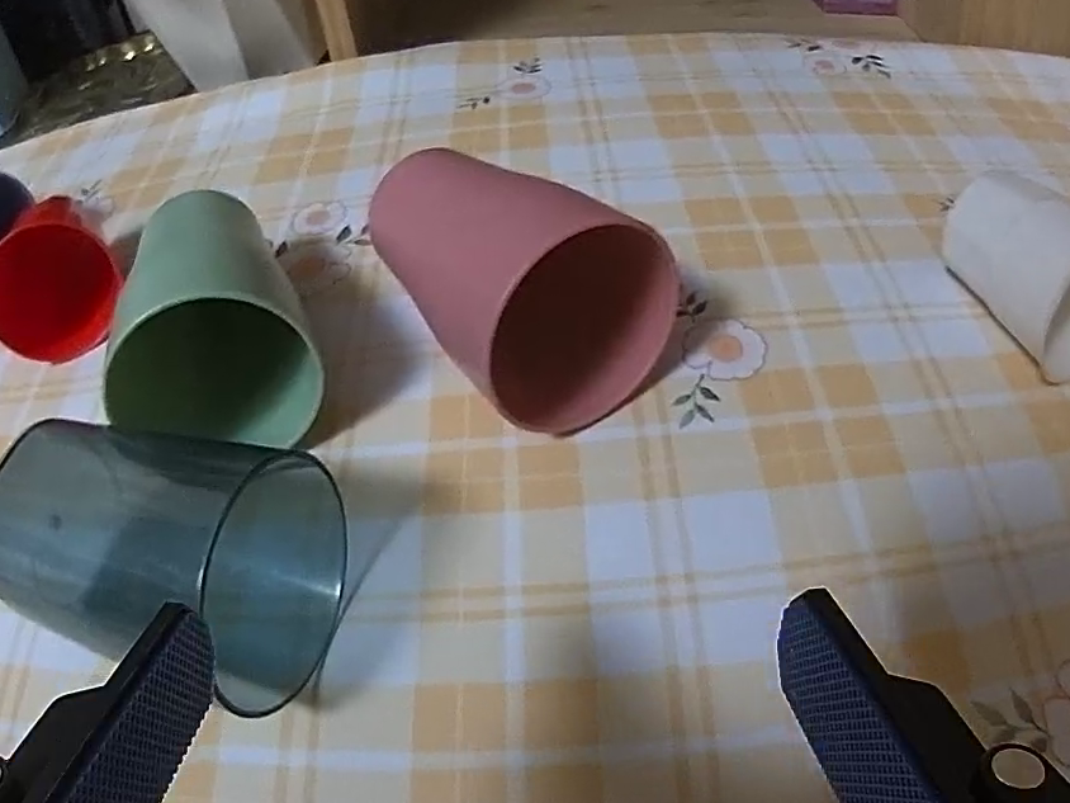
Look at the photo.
The range from the camera to the brown cup at column 548, row 294 is 0.27 meters.
The range from the camera to the small white cup at column 1055, row 272 is 0.21 meters.
The actual length of the brown cup at column 548, row 294 is close to 0.11 meters.
Width-wise, the brown cup at column 548, row 294 comes in at 0.06 meters.
